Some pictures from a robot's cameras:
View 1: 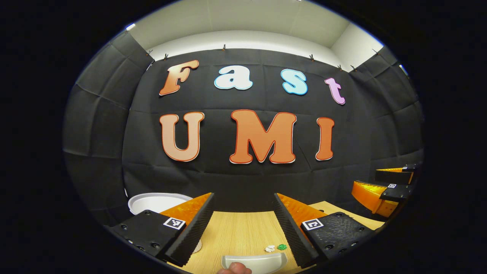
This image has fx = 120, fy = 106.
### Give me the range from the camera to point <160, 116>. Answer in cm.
31.4cm.

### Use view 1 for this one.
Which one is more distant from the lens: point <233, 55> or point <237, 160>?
Point <233, 55>.

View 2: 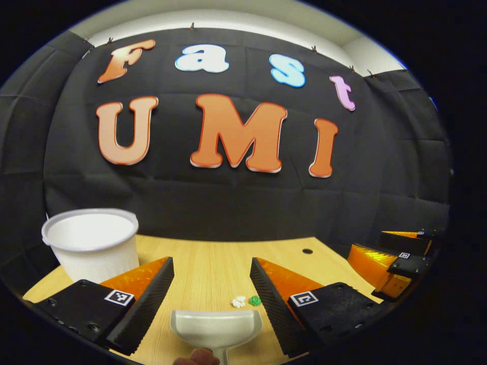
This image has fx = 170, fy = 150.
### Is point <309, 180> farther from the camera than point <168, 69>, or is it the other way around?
Point <309, 180>.

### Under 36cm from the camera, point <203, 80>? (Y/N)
Y.

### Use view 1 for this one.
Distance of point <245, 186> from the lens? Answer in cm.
31.6cm.

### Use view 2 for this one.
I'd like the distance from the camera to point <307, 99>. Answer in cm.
32.2cm.

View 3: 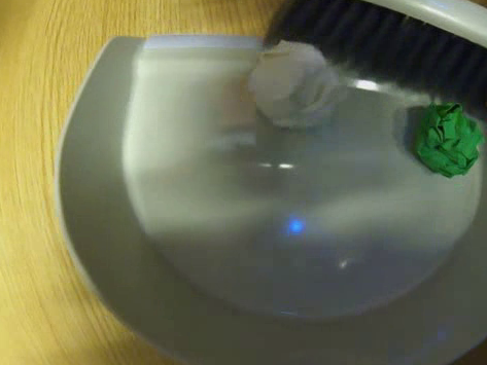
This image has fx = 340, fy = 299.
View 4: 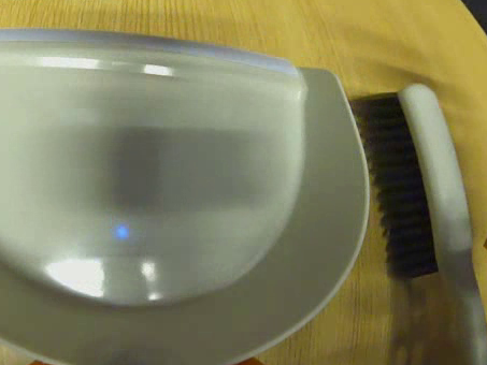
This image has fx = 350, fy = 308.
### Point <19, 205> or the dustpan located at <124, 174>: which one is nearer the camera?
Point <19, 205>.

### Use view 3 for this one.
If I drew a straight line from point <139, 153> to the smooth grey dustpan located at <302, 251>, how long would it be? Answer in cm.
9.3cm.

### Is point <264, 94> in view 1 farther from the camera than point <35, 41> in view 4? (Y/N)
Y.

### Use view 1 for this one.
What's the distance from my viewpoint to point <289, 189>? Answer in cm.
32.2cm.

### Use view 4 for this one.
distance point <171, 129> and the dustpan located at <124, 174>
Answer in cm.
3.4cm.

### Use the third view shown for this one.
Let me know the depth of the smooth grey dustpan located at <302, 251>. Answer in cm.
14.4cm.

